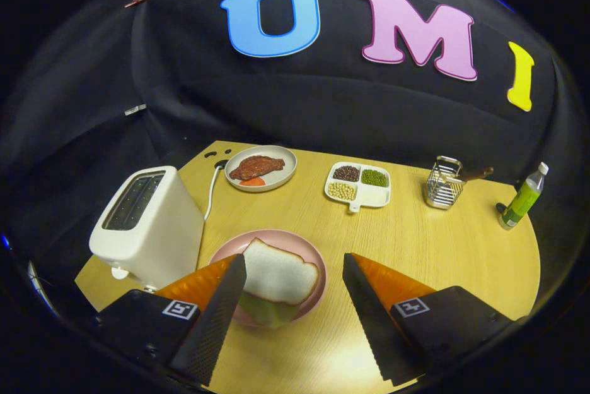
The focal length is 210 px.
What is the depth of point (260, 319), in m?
0.234
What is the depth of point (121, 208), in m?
0.234
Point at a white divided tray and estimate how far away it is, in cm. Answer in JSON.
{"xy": [371, 194], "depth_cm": 44.7}
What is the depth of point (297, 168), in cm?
57.5
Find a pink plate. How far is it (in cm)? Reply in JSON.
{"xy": [282, 238], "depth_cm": 36.6}
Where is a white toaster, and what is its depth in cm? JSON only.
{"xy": [147, 231], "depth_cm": 20.8}
